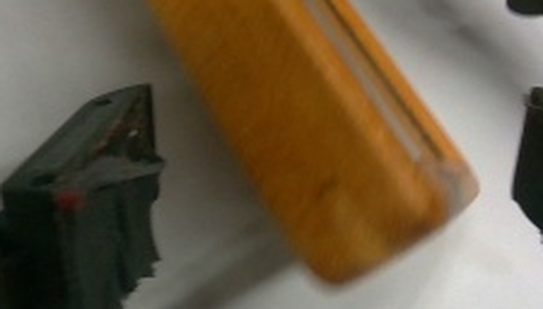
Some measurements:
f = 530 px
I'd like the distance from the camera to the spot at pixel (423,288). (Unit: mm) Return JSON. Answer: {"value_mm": 170}
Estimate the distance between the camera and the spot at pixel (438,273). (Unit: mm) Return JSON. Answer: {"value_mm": 175}
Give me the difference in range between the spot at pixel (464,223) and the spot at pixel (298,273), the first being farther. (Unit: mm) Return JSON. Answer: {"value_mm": 35}
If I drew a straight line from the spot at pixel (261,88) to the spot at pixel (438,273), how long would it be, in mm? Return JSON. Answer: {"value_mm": 122}
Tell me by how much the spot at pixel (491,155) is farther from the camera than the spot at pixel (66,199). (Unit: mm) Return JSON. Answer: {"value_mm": 150}
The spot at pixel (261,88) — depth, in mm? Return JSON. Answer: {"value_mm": 79}
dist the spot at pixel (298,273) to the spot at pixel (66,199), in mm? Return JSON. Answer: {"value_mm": 101}
